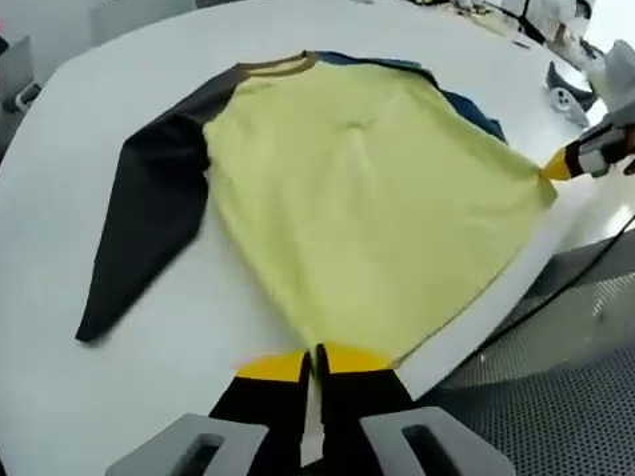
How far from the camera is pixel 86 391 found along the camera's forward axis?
0.457 feet

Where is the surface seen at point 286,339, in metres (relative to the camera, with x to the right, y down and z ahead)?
(-0.020, 0.069, 0.183)

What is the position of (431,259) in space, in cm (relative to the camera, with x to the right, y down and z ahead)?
(9.3, 1.8, 21.8)

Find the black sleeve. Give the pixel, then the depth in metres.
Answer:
[147, 214], 0.225 metres

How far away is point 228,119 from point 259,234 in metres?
0.162

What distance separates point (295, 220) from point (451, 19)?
1.156 metres

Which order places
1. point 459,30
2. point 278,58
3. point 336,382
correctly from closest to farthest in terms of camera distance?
point 336,382, point 278,58, point 459,30

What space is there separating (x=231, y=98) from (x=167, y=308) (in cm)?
27.1

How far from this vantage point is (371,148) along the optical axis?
0.280 meters

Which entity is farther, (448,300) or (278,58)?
(278,58)

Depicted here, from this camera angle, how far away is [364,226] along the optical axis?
0.758 feet

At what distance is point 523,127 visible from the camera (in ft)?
1.153

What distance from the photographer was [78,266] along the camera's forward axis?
0.637 feet

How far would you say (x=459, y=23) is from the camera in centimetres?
75.9

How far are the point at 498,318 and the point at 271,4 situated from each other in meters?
1.010

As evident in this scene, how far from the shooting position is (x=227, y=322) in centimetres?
18.6

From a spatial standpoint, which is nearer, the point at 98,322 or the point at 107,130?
the point at 98,322

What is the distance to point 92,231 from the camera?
215 millimetres

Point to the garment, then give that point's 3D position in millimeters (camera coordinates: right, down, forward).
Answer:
[380, 200], at (56, -33, 246)
